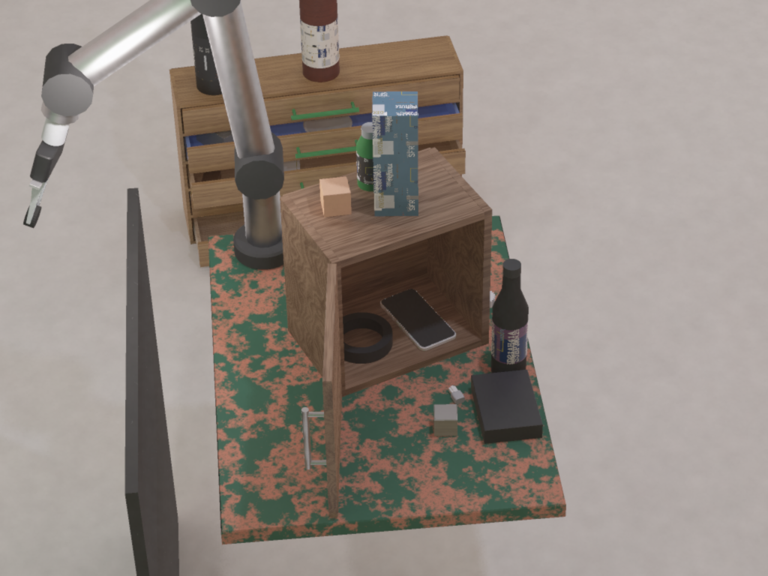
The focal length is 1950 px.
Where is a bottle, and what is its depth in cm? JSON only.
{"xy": [510, 322], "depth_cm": 320.2}
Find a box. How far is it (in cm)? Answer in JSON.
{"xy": [506, 406], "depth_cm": 319.4}
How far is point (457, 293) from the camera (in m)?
3.378
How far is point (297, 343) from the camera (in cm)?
336.8
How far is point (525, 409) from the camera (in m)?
3.190
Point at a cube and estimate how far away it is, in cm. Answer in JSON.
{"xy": [335, 196], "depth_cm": 314.0}
